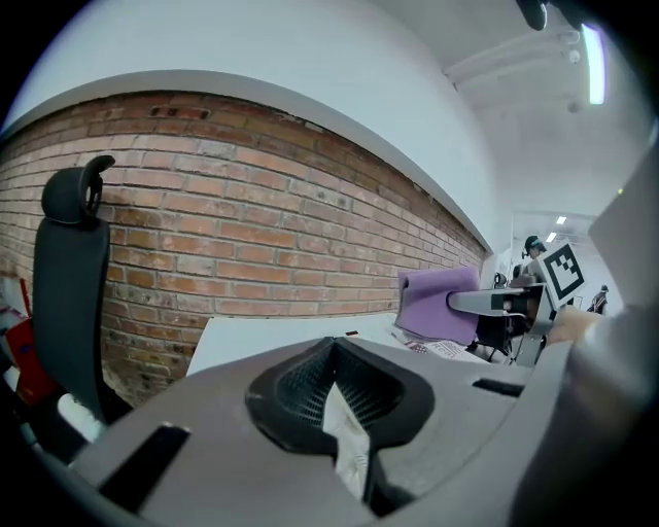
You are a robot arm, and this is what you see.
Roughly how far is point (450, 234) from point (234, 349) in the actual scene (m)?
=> Roughly 1.432 metres.
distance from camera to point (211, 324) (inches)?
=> Roughly 14.6 inches.
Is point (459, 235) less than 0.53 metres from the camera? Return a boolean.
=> False
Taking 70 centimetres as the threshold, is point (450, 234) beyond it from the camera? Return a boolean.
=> True
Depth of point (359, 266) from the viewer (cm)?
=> Roughly 64.3 centimetres.
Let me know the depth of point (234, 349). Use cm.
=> Roughly 31.2 centimetres.
